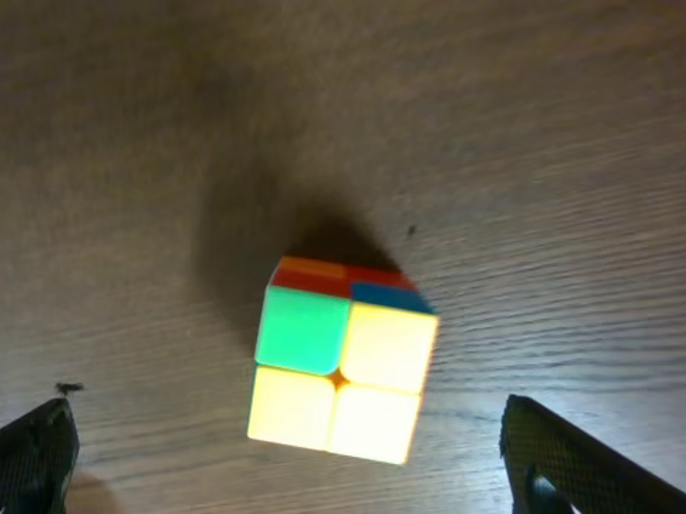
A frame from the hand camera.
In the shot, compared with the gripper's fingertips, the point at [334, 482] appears lower.
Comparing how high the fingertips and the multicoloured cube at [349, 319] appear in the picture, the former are lower.
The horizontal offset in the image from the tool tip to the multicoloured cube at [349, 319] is 2.0 cm to the right.
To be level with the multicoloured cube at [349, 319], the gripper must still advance 4.2 cm.
